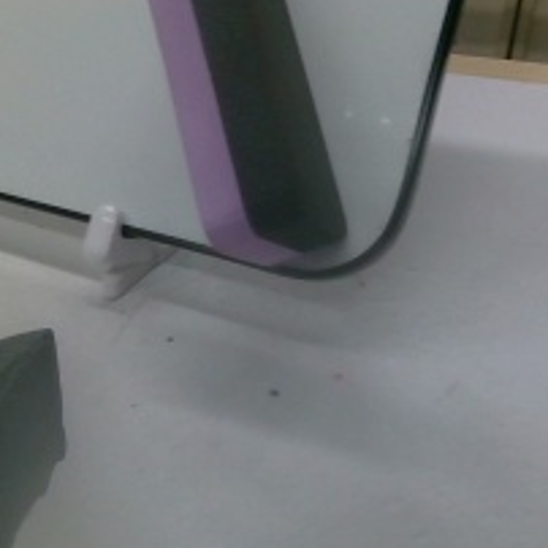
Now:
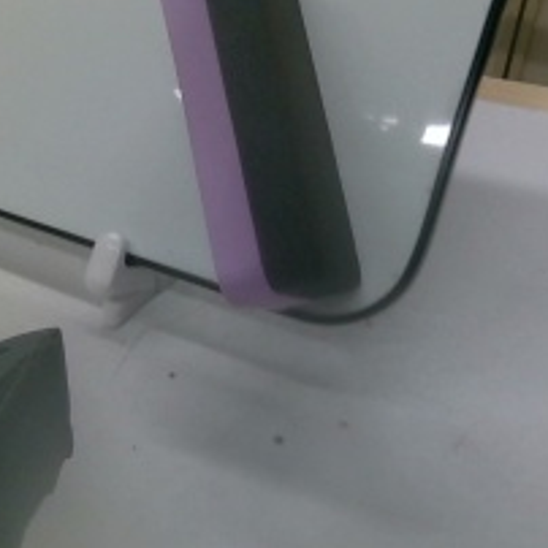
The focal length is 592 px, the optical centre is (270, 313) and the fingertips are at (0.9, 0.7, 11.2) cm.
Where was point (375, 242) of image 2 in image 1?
[359, 196]
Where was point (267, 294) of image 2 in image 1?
[251, 241]
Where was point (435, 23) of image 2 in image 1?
out of view
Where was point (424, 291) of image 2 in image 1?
[414, 251]
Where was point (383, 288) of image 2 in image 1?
[370, 239]
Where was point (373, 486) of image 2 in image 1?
[366, 432]
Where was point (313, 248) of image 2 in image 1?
[294, 195]
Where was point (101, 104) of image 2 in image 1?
[92, 84]
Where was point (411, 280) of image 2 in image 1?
[397, 232]
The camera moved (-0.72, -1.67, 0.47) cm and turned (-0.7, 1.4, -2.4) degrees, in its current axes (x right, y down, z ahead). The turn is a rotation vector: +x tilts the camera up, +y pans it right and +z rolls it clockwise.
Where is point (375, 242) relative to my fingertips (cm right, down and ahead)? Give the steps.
Match in image 1: (359, 196)
Lens distortion: small
Without the rotation = (359, 196) rotated by (0.7, -1.4, 2.4) degrees = (349, 192)
Shift in y = 192 - 242 = -50 px
Pixels from centre = 192 - 313 = -121 px
Depth = (focal length * move down - pixels from centre * move ahead) / shift = (592 * (-1.67) - (-121) * 0.47) / (-50) = (-988.64 - (-56.87)) / (-50) = -931.77 / (-50) = 18.6 cm
Right of the camera = (x - centre x) * depth / focal length = (375 - 270) * 18.6 / 592 = 3.3 cm
Down from the camera = (y - centre y) * depth / focal length = (242 - 313) * 18.6 / 592 = -2.2 cm
From the fingertips = (right, down, depth) - fingertips = (3.3, -2.2, 18.6) - (0.9, 0.7, 11.2) = (2.4, -2.9, 7.4) cm
Between the fingers? no
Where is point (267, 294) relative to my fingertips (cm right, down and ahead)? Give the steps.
Match in image 1: (251, 241)
Lens distortion: small
Without the rotation = (251, 241) rotated by (0.7, -1.4, 2.4) degrees = (240, 233)
Shift in y = 233 - 294 = -61 px
Pixels from centre = 233 - 313 = -80 px
Depth = (focal length * move down - pixels from centre * move ahead) / shift = (592 * (-1.67) - (-80) * 0.47) / (-61) = (-988.64 - (-37.6)) / (-61) = -951.04 / (-61) = 15.6 cm
Right of the camera = (x - centre x) * depth / focal length = (267 - 270) * 15.6 / 592 = -0.1 cm
Down from the camera = (y - centre y) * depth / focal length = (294 - 313) * 15.6 / 592 = -0.5 cm
From the fingertips = (right, down, depth) - fingertips = (-0.1, -0.5, 15.6) - (0.9, 0.7, 11.2) = (-1.0, -1.2, 4.4) cm
Between the fingers? no
